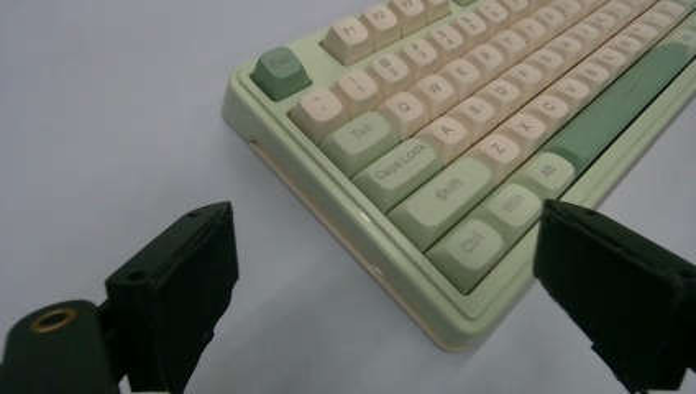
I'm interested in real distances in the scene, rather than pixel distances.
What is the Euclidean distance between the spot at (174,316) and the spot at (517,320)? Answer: 4.6 in
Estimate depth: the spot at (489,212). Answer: 4.8 in
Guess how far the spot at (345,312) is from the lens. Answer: 5.1 in
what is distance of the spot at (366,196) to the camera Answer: 5.0 in
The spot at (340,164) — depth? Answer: 5.2 in
